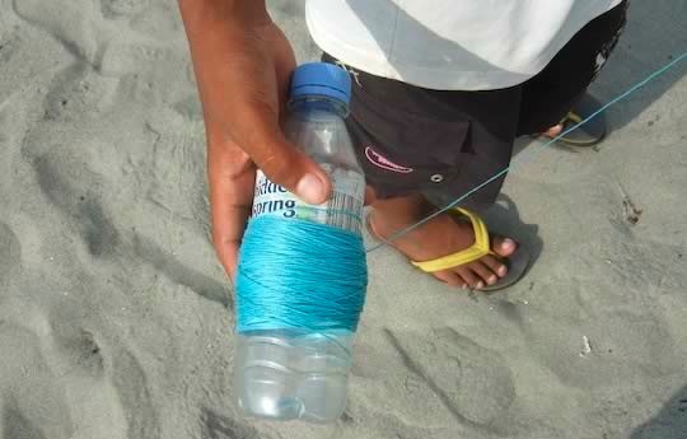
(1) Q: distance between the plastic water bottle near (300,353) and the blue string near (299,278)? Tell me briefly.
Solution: Around 4.5 centimetres.
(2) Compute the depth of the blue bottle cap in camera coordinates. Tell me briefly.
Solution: Somewhere near 50.5 centimetres.
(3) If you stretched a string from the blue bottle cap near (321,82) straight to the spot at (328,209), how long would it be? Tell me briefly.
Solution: Approximately 6.5 centimetres.
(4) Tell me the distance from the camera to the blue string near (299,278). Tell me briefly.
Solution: Maybe 49.1 centimetres.
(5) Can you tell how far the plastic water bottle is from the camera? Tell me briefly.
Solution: Close to 51.4 centimetres.
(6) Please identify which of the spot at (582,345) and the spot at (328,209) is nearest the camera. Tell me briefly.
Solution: Should be the spot at (328,209).
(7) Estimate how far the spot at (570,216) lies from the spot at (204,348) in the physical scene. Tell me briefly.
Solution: ~28.2 centimetres
